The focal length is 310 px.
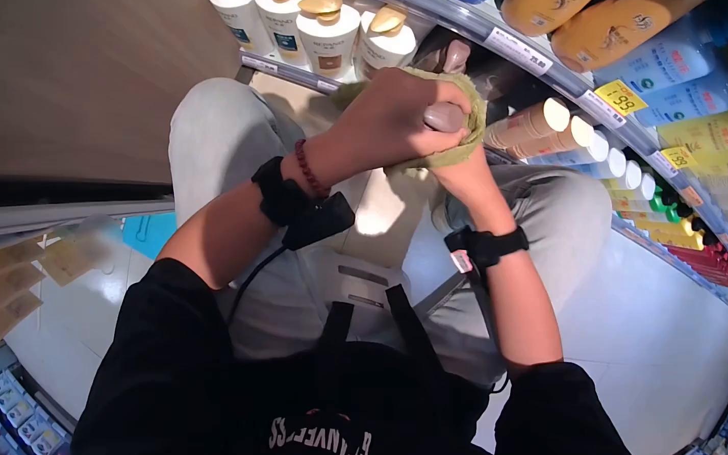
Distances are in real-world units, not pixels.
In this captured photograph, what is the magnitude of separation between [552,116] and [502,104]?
22.9 cm

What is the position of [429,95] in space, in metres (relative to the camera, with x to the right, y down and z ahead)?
(0.046, -0.095, 0.208)

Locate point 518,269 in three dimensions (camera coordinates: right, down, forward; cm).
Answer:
(15.3, 4.4, 28.6)

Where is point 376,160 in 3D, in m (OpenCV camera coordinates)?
(0.009, -0.051, 0.236)

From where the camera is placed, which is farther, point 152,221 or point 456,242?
point 152,221

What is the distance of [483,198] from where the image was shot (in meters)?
0.28

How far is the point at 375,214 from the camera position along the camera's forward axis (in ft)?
2.58

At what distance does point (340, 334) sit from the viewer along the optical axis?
40.2cm

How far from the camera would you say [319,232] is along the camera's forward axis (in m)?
0.30

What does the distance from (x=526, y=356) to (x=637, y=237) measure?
78.8 cm

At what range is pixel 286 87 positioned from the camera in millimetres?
733

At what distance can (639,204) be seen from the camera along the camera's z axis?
0.50 metres

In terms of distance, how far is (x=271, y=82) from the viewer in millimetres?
729

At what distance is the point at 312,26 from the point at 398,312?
1.428 ft

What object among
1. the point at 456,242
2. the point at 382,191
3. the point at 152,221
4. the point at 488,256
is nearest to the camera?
the point at 488,256

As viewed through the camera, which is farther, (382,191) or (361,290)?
(382,191)

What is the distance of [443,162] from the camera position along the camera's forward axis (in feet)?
0.82

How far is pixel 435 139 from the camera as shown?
0.792 feet

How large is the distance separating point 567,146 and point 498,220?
288 mm

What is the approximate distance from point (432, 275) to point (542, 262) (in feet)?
1.60

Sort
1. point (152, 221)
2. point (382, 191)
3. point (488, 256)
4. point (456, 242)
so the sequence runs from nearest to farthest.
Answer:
point (488, 256) < point (456, 242) < point (152, 221) < point (382, 191)

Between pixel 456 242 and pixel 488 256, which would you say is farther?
pixel 456 242

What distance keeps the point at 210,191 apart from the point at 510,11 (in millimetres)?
384
